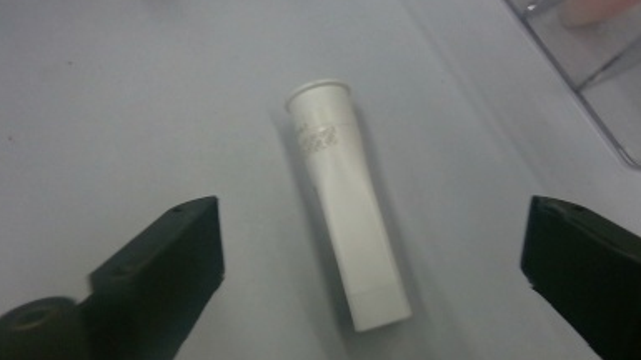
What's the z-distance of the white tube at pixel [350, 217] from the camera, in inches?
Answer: 5.2 in from the camera.
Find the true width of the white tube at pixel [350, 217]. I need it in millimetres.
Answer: 20 mm wide.
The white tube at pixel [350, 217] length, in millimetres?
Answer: Maybe 93 mm.
